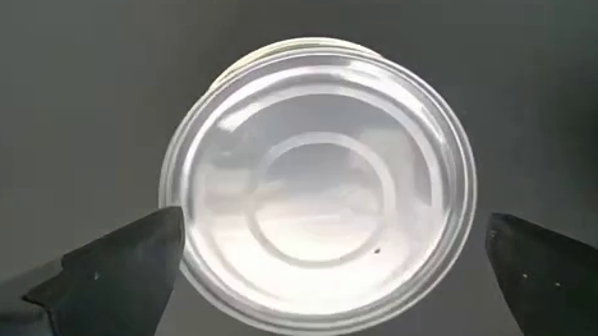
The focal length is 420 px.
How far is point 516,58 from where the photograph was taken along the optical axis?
0.18m

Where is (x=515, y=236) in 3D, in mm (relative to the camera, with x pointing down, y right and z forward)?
(16, 49, 94)

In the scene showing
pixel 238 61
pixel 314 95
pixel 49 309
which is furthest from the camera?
pixel 238 61

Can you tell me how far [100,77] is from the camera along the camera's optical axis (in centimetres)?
17.2

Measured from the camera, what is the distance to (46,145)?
182mm

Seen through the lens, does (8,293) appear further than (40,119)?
No

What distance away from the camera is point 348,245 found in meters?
0.12

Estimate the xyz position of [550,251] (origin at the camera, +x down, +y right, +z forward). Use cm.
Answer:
(1.7, 5.1, 8.4)

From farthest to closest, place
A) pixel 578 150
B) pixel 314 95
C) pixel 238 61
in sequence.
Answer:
pixel 578 150, pixel 238 61, pixel 314 95

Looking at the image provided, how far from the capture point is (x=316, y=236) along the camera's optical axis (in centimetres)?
11.7

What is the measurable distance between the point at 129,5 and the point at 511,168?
7.18 inches

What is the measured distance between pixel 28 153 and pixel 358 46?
0.499 ft

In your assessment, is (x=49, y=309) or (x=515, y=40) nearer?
(x=49, y=309)

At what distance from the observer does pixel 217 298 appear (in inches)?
4.80

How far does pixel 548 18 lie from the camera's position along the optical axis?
170mm

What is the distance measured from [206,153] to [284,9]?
0.270ft

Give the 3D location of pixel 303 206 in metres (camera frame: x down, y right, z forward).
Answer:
(0.010, 0.001, 0.115)

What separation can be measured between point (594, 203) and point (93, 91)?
0.24 meters

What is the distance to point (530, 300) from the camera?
90mm

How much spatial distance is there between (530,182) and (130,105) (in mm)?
187

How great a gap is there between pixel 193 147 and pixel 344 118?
41 millimetres

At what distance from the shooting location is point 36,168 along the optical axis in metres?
0.18

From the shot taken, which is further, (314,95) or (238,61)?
(238,61)
